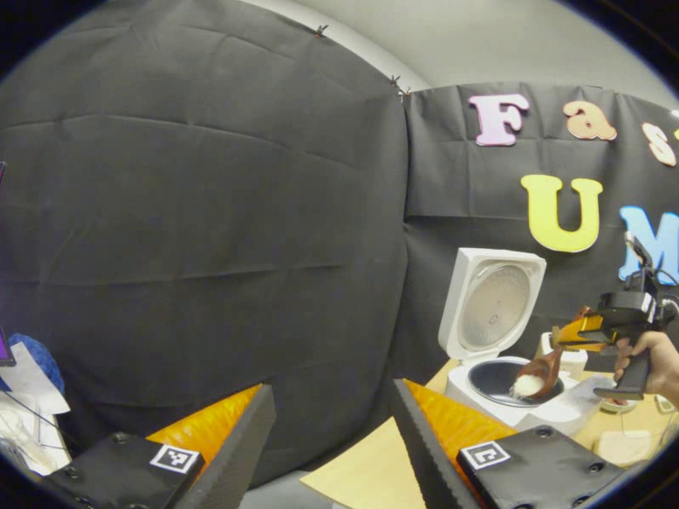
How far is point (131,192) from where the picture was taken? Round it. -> I'd estimate 46 centimetres.
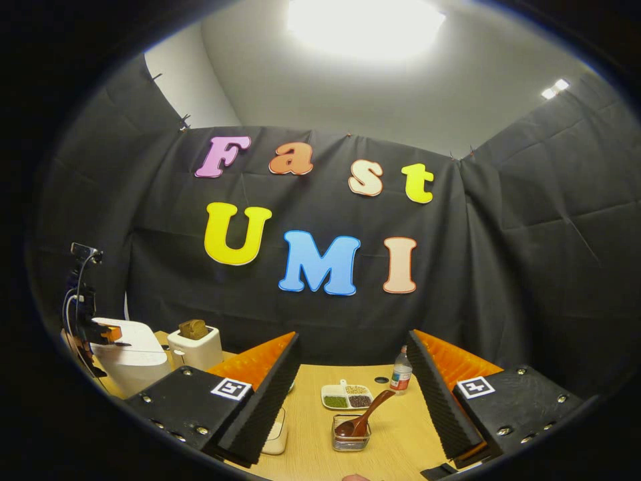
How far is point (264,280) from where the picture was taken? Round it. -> I'd estimate 94 centimetres.
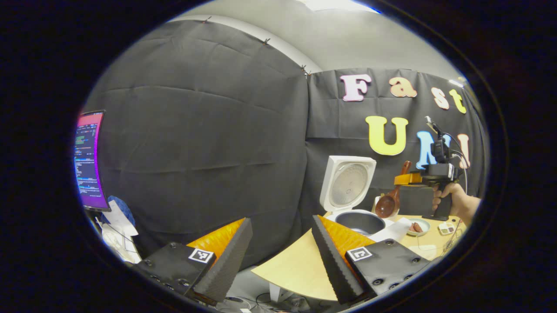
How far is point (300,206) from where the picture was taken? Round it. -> I'd estimate 129 centimetres.
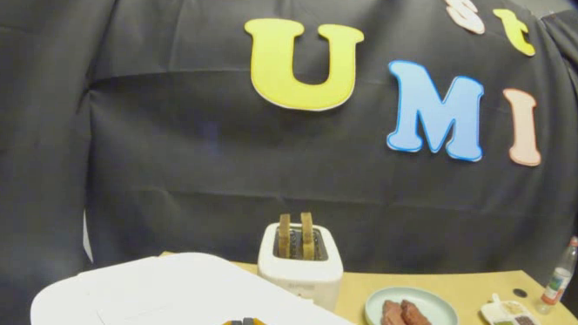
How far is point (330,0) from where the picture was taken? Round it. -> I'd estimate 79 centimetres.
